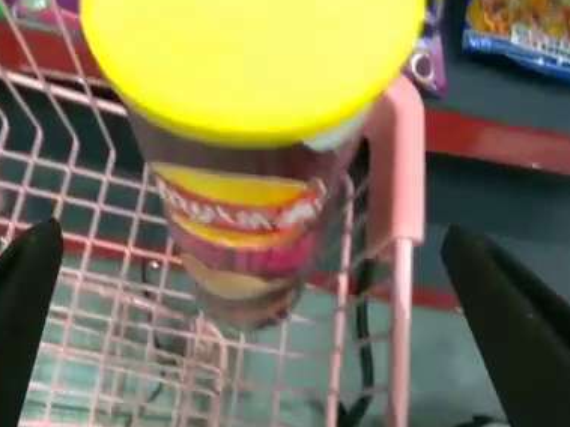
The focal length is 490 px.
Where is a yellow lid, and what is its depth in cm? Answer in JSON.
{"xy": [247, 63], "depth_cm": 10.2}
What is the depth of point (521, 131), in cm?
48.1
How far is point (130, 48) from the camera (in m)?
0.102
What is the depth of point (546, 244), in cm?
91.9
